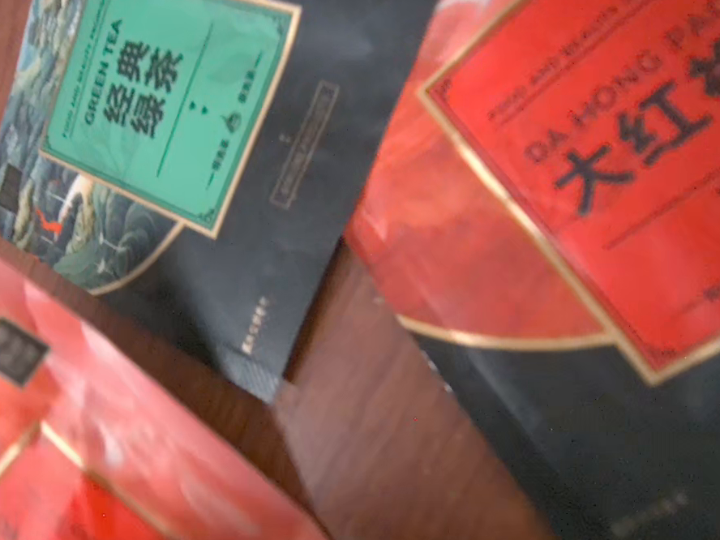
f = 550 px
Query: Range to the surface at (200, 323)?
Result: 9.9 cm
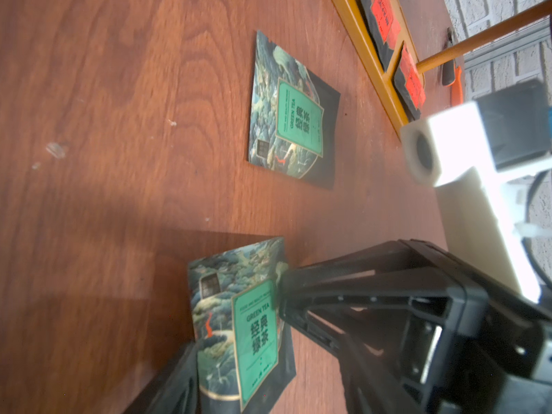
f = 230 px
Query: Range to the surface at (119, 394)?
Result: 9.1 cm
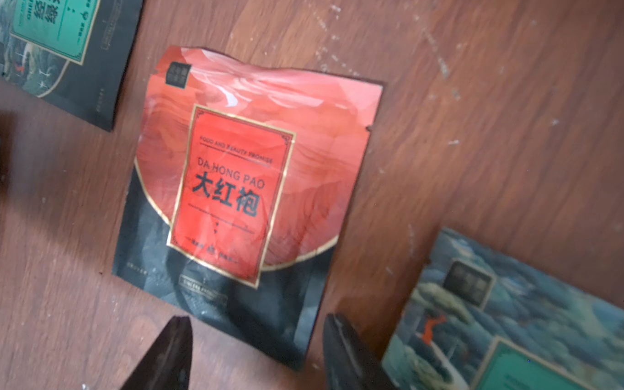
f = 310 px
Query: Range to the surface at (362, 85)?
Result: 9.3 cm
